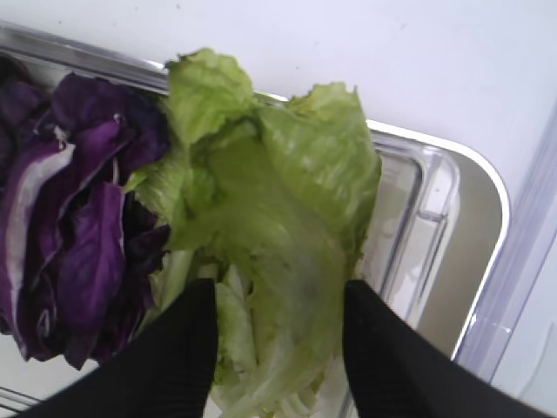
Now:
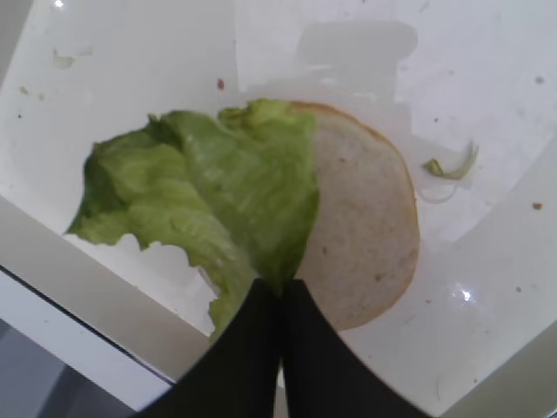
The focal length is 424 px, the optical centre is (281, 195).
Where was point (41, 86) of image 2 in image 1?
out of view
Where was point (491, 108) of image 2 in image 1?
out of view
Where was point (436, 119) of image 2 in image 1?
out of view
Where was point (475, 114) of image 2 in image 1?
out of view
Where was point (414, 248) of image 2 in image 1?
out of view
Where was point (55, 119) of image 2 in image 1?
out of view
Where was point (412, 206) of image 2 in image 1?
out of view
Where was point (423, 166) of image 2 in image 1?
out of view
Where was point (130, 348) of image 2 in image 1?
out of view
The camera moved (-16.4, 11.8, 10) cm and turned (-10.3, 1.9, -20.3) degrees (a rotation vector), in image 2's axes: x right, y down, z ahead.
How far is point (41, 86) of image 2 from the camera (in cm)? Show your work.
Match in image 1: out of view, so can't triangulate
Depth by eye: about 17.1 cm
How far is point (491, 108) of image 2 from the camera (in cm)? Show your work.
Match in image 1: out of view, so can't triangulate
Depth by eye: about 14.5 cm
